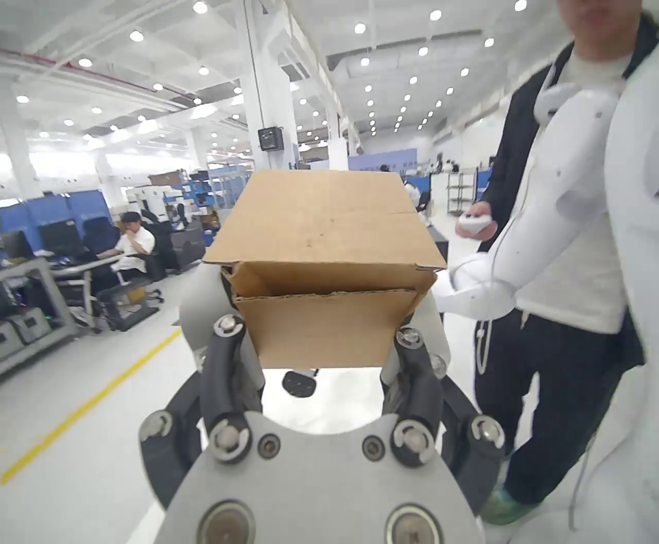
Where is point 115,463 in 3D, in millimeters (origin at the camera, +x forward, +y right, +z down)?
(1176, -1079, 981)

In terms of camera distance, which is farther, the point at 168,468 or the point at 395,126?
the point at 395,126

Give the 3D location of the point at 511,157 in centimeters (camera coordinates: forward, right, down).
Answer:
(59.0, 47.6, -29.6)

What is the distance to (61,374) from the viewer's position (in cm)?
191.3

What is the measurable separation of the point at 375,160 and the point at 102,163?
6.890m

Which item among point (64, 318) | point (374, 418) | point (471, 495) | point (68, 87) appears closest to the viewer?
point (471, 495)

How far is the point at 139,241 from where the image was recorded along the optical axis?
9.705ft

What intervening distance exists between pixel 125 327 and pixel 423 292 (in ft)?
10.675

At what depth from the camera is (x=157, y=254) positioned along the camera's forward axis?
12.414 ft

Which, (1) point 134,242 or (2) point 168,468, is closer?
(2) point 168,468

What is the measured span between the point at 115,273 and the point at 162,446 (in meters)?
3.523

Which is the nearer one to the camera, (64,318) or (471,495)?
(471,495)

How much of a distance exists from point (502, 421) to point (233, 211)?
3.876 ft

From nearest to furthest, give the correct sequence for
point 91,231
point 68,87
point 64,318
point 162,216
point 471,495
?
1. point 471,495
2. point 64,318
3. point 91,231
4. point 162,216
5. point 68,87

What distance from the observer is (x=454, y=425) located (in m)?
0.076

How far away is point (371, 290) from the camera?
0.095 meters

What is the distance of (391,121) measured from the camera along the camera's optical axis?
22.757 feet

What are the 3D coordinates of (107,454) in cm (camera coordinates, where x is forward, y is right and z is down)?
(122.3, -116.0, 97.2)

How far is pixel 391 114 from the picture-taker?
22.380 feet

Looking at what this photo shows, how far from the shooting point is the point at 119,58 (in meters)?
4.671

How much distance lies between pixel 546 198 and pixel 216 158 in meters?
7.938

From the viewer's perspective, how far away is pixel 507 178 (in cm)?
60.2

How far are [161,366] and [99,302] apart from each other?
3.976ft
